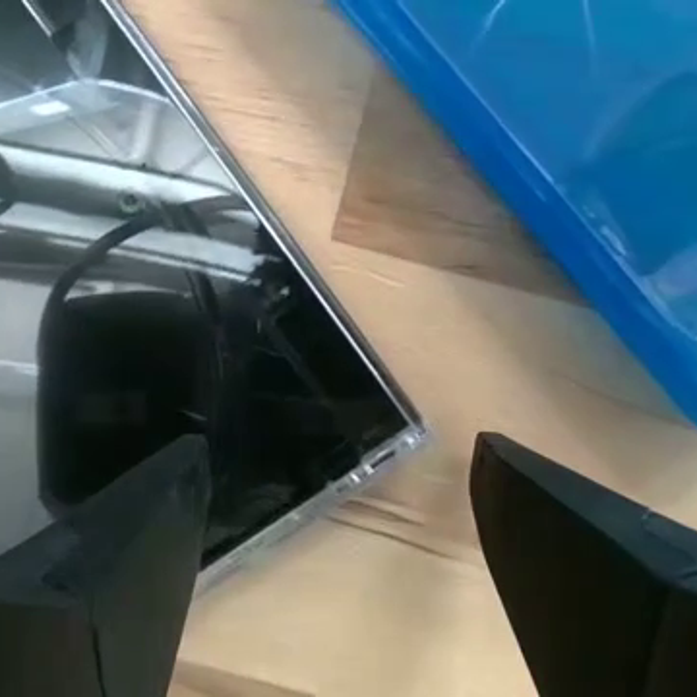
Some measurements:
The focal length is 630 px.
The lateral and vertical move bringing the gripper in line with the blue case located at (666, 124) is 4.8 cm right and 5.5 cm up.
